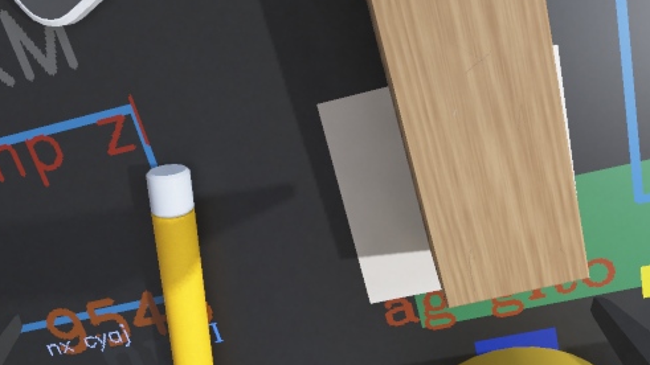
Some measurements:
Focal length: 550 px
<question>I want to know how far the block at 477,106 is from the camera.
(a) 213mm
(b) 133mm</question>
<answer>b</answer>
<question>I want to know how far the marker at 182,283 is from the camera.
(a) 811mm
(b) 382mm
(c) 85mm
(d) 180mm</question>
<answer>d</answer>
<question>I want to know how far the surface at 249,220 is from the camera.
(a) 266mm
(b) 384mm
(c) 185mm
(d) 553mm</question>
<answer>c</answer>
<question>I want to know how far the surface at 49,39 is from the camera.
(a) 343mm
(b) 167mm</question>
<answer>b</answer>
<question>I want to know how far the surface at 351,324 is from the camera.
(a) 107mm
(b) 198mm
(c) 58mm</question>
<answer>b</answer>
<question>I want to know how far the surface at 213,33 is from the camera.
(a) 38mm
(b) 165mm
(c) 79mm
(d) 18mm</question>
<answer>b</answer>
